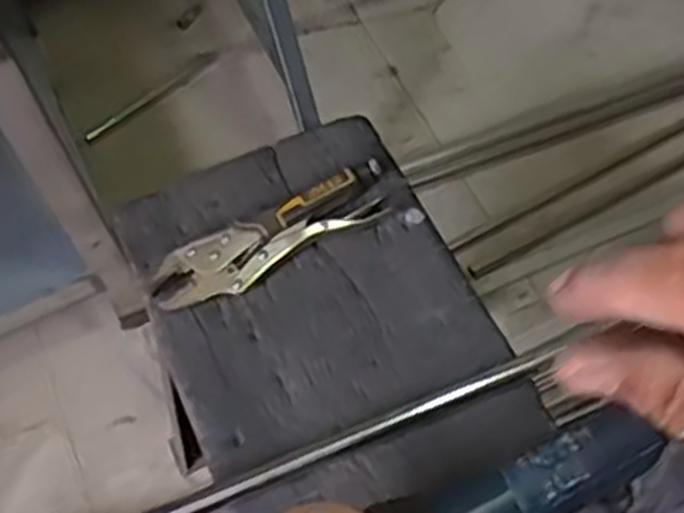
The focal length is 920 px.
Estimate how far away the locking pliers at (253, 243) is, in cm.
77.7
